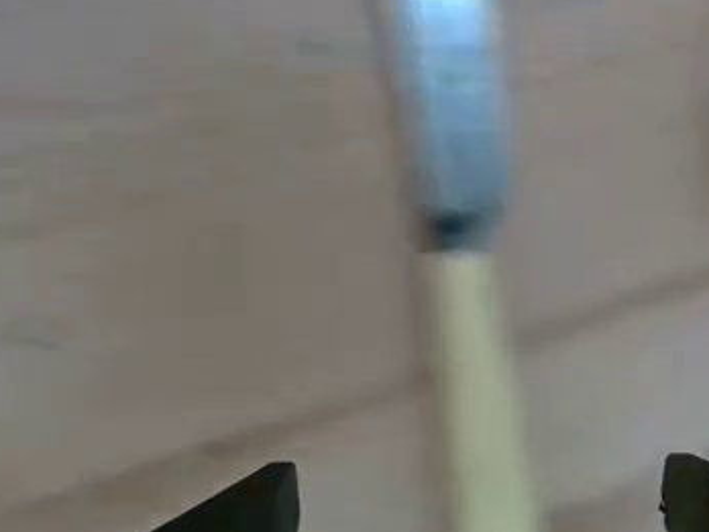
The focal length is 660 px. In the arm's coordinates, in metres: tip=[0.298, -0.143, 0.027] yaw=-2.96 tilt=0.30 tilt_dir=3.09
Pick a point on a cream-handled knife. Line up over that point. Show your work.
Cream-handled knife: at (475, 471)
Where the gripper would land: (427, 409)
Error right in the image ≈ 0.010 m
Error up in the image ≈ -0.016 m
Image right, in the arm's axes = (cos(yaw), sin(yaw)) = (cos(-2.96), sin(-2.96)) = (-0.984, -0.181)
Image up, in the arm's axes = (-sin(yaw), cos(yaw)) = (0.181, -0.984)
Move = error right * image right + error up * image up = 0.010 * (-0.984, -0.181) + (-0.016) * (0.181, -0.984) = (-0.013, 0.014) m
Goal = tip + move = (0.298, -0.143) + (-0.013, 0.014) = (0.285, -0.129) m
Distance to move = sqrt((-0.013)^2 + 0.014^2) = 0.019 m
Already lined up (within 0.02 m)? 0.019 < 0.02, so yes
